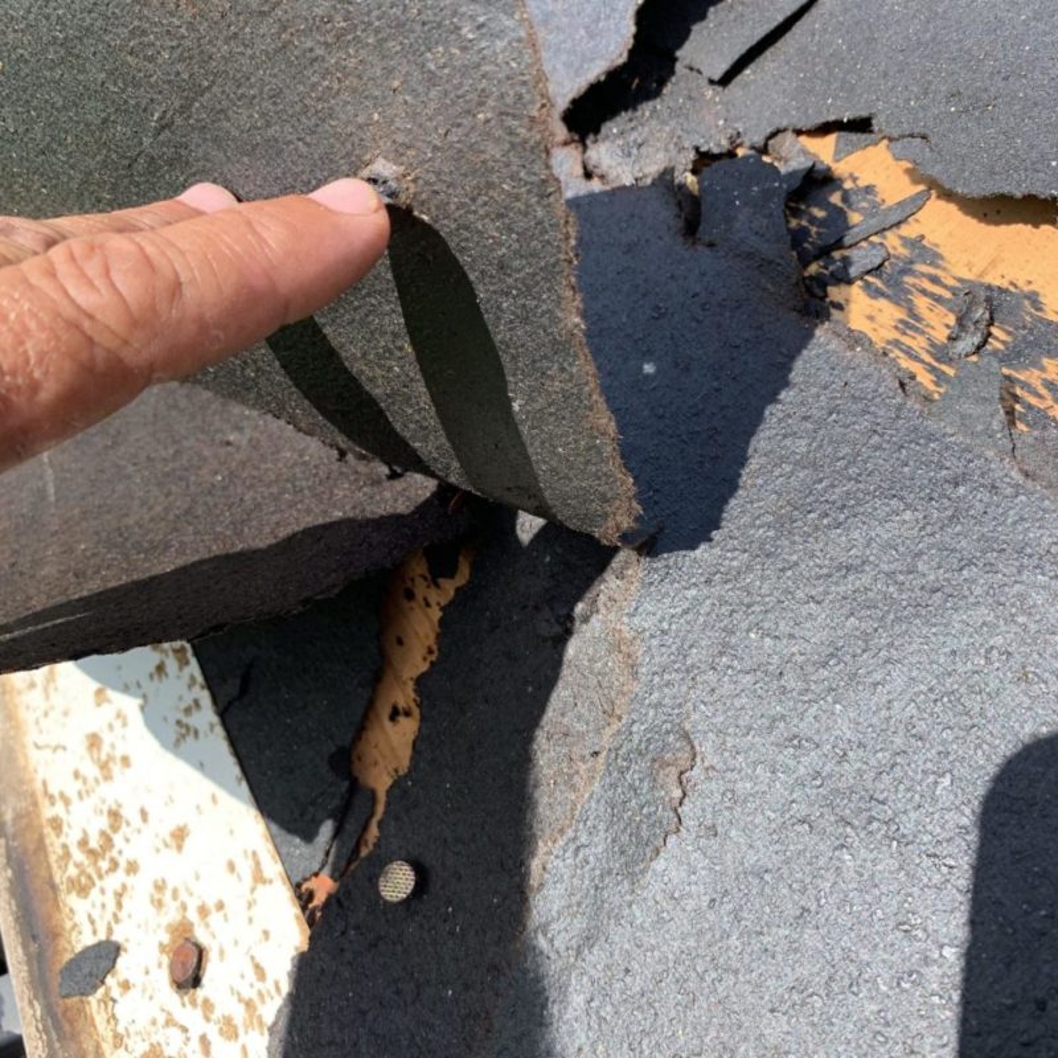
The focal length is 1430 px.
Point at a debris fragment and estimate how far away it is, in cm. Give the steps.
Pixel: (880, 221)
Edges: (823, 250), (930, 193)
Size in pixels = sqrt((930 - 823)**2 + (250 - 193)**2) = 121 px
Real size ~ 3.2 cm
Distance from the camera = focal length * real size / size in pixels = 1430 * 3.2 / 121 = 37.8 cm
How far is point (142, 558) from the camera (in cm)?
37.4
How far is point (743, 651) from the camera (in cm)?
35.0
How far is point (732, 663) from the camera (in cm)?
35.0
